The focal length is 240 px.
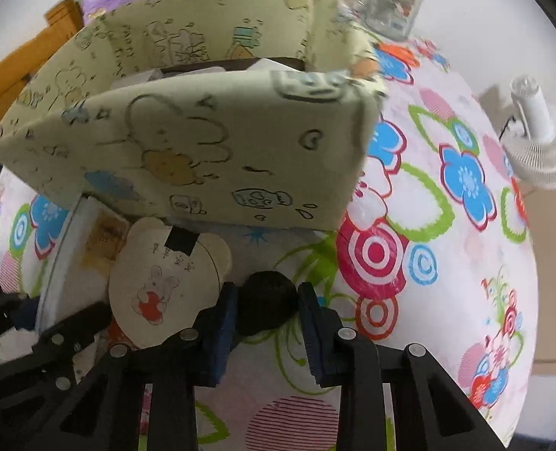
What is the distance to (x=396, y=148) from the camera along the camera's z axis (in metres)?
0.163

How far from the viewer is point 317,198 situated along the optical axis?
0.286ft

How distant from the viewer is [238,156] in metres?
0.065

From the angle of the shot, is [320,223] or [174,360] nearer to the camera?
[174,360]

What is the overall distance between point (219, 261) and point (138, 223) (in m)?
0.058

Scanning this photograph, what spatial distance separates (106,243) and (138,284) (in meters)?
0.031

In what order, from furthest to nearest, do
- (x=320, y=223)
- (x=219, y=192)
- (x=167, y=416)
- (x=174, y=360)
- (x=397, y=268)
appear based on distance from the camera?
(x=397, y=268) → (x=320, y=223) → (x=219, y=192) → (x=174, y=360) → (x=167, y=416)

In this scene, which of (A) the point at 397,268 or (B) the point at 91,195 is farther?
(A) the point at 397,268

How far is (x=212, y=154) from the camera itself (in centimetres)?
6.4

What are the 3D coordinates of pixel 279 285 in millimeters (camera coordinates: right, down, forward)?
(1, 31, 119)

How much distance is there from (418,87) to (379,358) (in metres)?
0.274

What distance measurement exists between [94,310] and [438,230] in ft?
0.749

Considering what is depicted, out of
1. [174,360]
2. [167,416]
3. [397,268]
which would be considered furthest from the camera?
[397,268]

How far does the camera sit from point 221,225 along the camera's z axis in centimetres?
13.4

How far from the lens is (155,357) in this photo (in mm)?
64

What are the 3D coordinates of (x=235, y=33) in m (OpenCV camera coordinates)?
(-0.030, -0.150, 0.135)

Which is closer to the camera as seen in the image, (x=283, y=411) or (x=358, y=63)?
(x=358, y=63)

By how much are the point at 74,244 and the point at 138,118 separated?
0.282 feet

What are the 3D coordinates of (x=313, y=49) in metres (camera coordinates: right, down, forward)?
(0.024, -0.110, 0.117)

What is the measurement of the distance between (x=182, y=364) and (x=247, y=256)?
0.077 metres

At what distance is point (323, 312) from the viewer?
93mm

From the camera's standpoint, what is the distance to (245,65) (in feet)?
0.548

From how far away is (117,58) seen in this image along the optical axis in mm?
136
